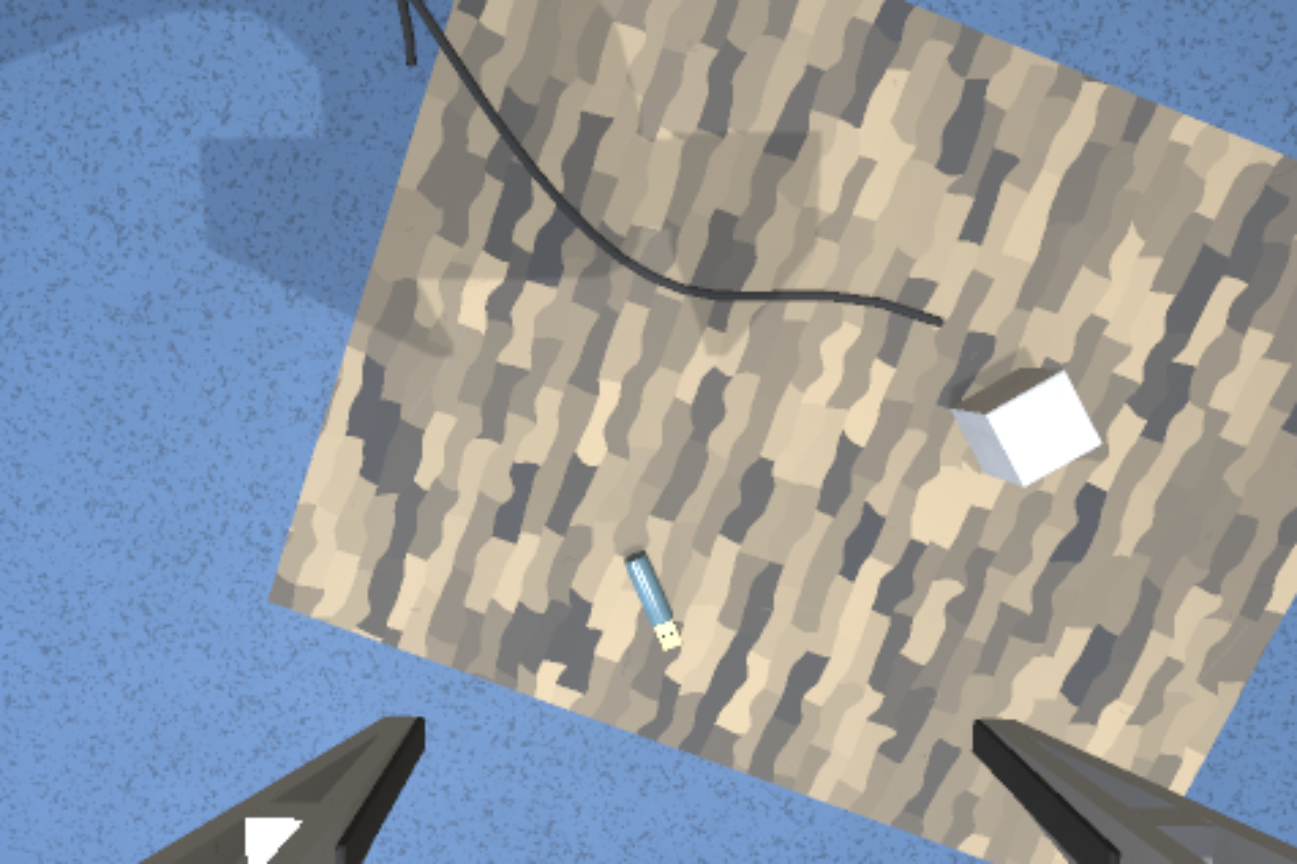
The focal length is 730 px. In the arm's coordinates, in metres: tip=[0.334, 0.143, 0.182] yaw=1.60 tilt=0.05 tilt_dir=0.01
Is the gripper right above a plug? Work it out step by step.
Plug: at (652, 598)
Spot straight below the gripper: (652, 487)
Offset right in the picture ≈ 0.000 m
Offset up in the picture ≈ -0.044 m
Picture right, in the arm's axes = (cos(yaw), sin(yaw)) = (cos(1.60), sin(1.60)) = (-0.029, 1.000)
Picture up, in the arm's axes = (-sin(yaw), cos(yaw)) = (-1.000, -0.029)
Move = offset right × picture right + offset up × picture up = 0.000 × (-0.029, 1.000) + (-0.044) × (-1.000, -0.029) = (0.044, 0.001) m
Target = tip + move = (0.334, 0.143) + (0.044, 0.001) = (0.378, 0.144) m
Distance to move = √(0.044² + 0.001²) = 0.044 m
Lined up (within 0.02 m)? 0.044 ≥ 0.02, so no
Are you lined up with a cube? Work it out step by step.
Cube: at (1025, 426)
Spot straight below the gripper: (652, 487)
Offset right in the picture ≈ 0.135 m
Offset up in the picture ≈ 0.028 m
Picture right, in the arm's axes = (cos(yaw), sin(yaw)) = (cos(1.60), sin(1.60)) = (-0.029, 1.000)
Picture up, in the arm's axes = (-sin(yaw), cos(yaw)) = (-1.000, -0.029)
Move = offset right × picture right + offset up × picture up = 0.135 × (-0.029, 1.000) + 0.028 × (-1.000, -0.029) = (-0.032, 0.134) m
Target = tip + move = (0.334, 0.143) + (-0.032, 0.134) = (0.302, 0.277) m
Distance to move = √((-0.032)² + 0.134²) = 0.138 m
Lined up (within 0.02 m)? 0.138 ≥ 0.02, so no
